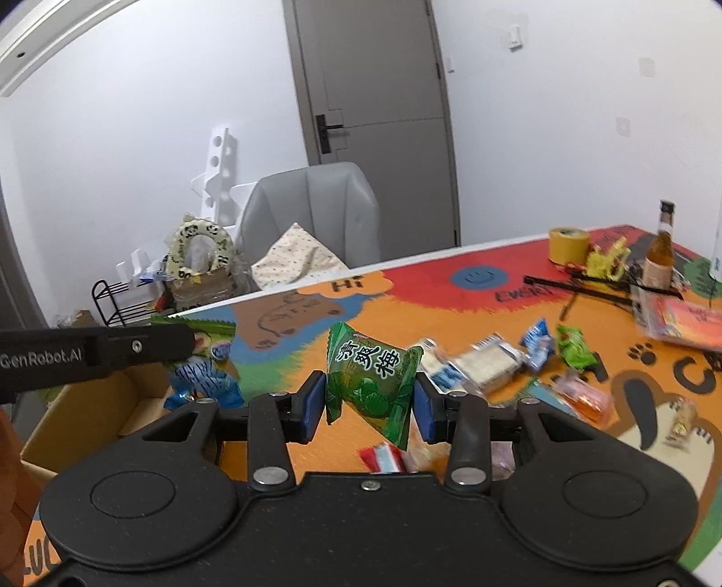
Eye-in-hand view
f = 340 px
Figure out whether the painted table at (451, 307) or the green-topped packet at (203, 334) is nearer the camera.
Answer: green-topped packet
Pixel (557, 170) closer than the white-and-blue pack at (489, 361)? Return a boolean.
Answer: False
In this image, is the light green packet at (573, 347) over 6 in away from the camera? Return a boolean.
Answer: True
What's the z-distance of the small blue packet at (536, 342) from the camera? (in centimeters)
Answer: 32.2
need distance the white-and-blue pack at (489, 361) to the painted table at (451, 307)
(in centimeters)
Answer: 15.5
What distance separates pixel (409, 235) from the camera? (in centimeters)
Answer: 212.9
